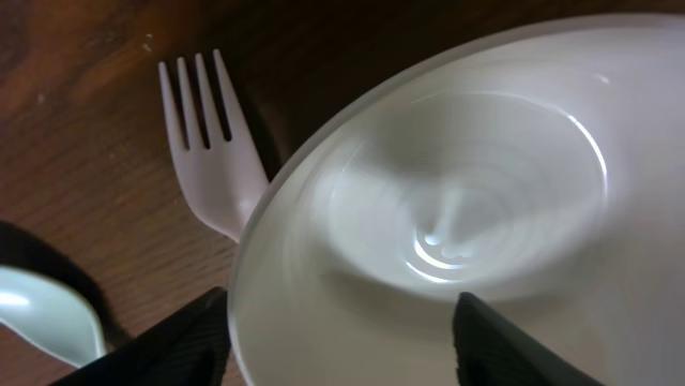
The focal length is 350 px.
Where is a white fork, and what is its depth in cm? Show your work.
Position in the image: (219, 171)
Edge pixels: (173, 161), (250, 133)
Apparent size = √((250 − 173)² + (161 − 133)²) = 82 px
Real size ≈ 2.4 cm
Depth = focal length × real size / apparent size = 350 × 2.4 / 82 = 10.2 cm
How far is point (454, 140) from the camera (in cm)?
10.1
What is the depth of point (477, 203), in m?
0.108
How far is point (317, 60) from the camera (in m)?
0.093
